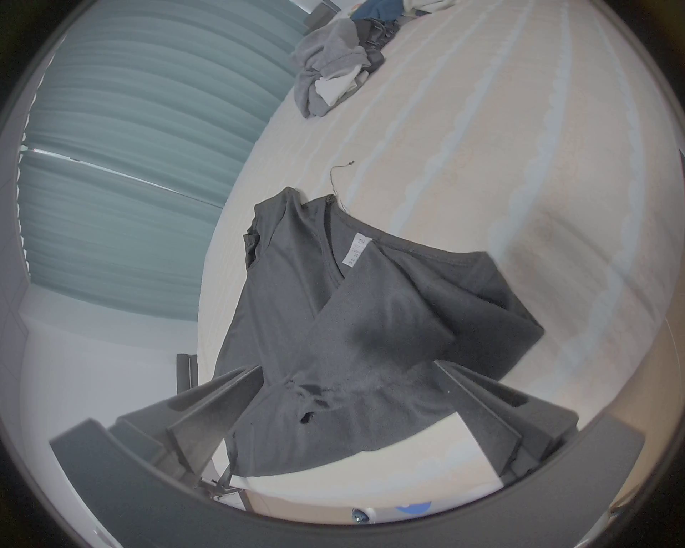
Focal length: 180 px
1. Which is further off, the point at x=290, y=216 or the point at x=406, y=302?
the point at x=290, y=216
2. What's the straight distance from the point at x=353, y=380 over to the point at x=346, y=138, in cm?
approx. 29.7 centimeters
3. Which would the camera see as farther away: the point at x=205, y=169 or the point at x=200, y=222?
the point at x=200, y=222
